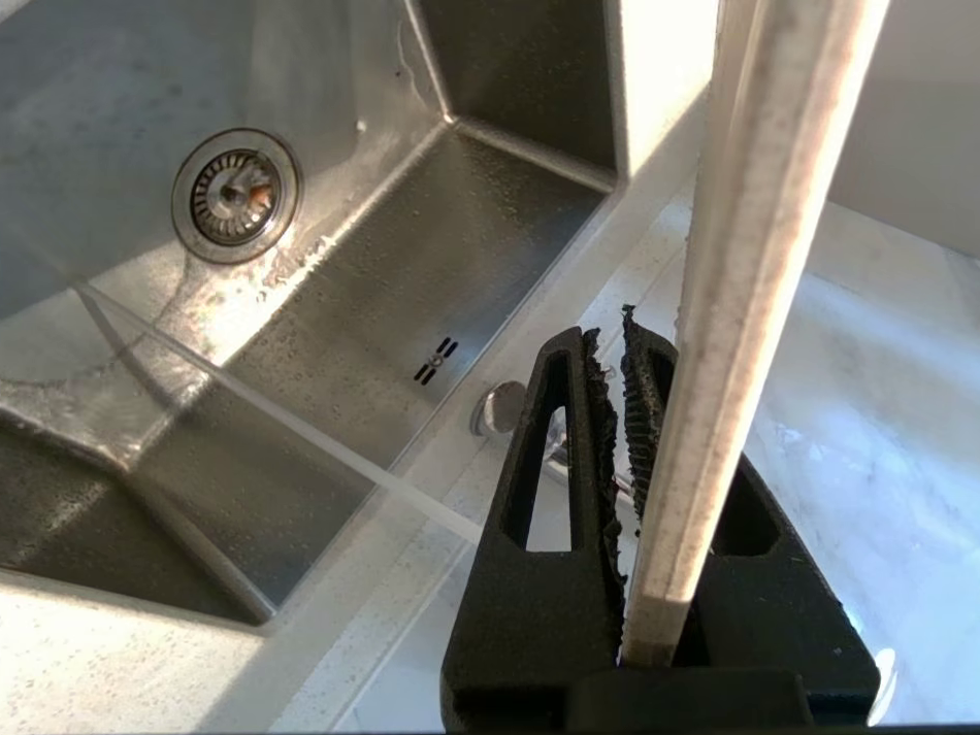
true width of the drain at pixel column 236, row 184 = 10.9cm
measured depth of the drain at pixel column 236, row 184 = 54.3cm
